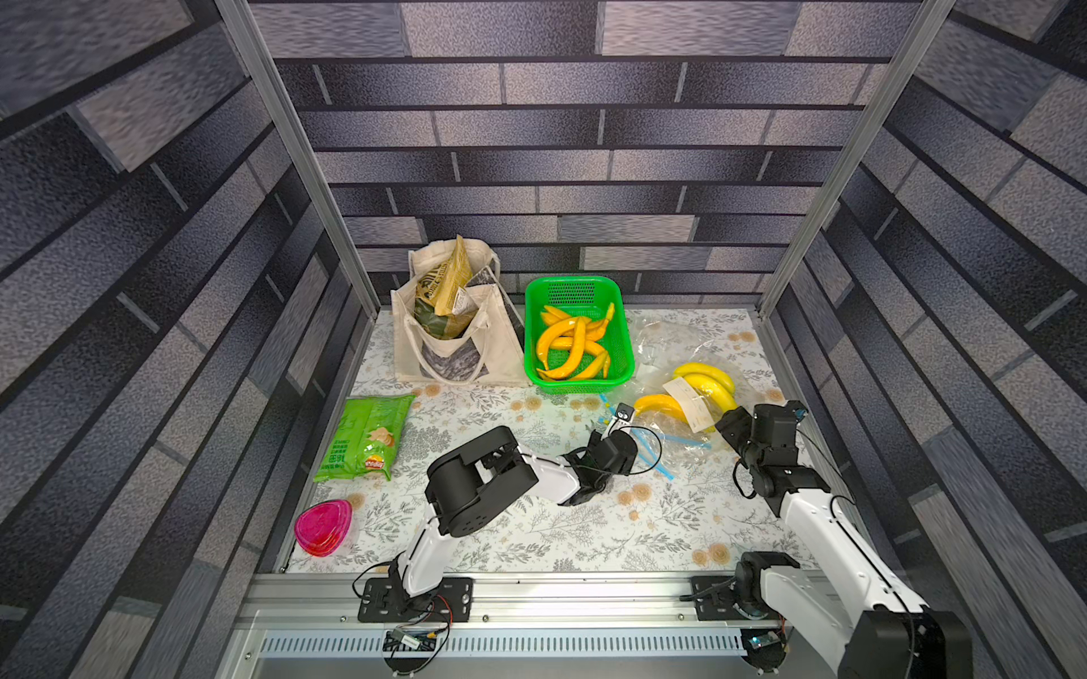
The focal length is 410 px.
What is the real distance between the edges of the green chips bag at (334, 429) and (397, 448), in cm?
14.7
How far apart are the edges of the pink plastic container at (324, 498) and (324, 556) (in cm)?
9.9
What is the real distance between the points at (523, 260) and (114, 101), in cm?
79.9
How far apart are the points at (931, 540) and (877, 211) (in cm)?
63.2
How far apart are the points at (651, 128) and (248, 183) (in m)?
0.803
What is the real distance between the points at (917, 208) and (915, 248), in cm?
7.2
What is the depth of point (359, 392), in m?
1.047
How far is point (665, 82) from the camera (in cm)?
82.0
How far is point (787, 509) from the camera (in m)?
0.580
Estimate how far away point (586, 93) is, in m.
0.834
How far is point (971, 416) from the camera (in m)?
0.655
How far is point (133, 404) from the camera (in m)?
0.544
